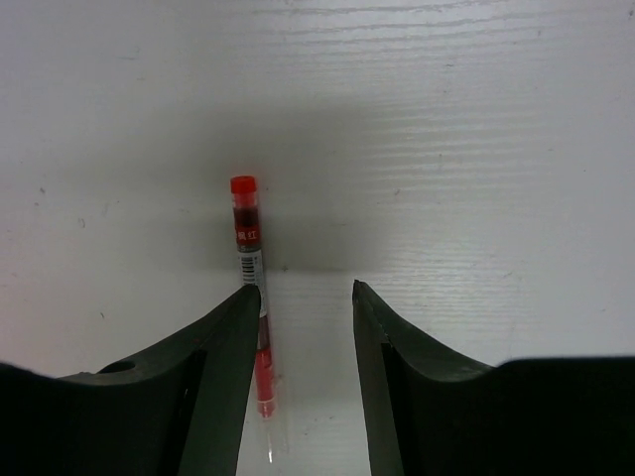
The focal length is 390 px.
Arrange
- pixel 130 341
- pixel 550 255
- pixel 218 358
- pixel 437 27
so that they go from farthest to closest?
pixel 130 341 > pixel 550 255 > pixel 437 27 > pixel 218 358

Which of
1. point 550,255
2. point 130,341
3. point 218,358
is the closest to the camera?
point 218,358

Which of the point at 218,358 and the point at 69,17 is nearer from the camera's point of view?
the point at 218,358

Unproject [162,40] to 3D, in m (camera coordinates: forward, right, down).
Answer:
(0.134, -0.054, -0.069)

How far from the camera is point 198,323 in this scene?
10.2 centimetres

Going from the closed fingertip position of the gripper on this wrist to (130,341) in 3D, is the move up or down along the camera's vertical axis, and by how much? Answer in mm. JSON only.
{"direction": "down", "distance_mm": 27}

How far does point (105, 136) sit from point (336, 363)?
0.135m

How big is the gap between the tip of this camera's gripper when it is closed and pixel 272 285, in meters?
0.023

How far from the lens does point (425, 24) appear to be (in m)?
0.130

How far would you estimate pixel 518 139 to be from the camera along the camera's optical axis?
14.3 centimetres

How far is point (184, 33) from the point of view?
5.24 inches

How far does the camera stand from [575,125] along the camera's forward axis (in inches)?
5.52

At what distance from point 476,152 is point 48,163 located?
16.4 cm

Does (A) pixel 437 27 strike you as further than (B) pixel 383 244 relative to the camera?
No

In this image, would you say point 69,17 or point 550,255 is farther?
point 550,255

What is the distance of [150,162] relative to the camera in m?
0.149

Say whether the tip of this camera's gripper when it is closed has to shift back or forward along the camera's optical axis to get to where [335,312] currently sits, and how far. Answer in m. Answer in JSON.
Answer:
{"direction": "forward", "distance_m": 0.022}

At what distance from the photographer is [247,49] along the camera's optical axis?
0.134m

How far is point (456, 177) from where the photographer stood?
0.148 meters

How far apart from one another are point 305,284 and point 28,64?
0.130 m

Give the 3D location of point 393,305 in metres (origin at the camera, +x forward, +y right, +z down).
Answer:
(0.169, 0.032, 0.028)

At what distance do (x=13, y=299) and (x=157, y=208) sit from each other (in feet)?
0.275

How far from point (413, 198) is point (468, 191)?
0.021 metres

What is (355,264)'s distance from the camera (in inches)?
6.39

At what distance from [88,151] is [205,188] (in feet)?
0.152

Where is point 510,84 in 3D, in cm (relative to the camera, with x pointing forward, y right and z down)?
(13.6, 6.7, -5.5)

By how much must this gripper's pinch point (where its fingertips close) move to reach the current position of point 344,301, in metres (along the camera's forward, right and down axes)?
(0.019, 0.016, 0.007)
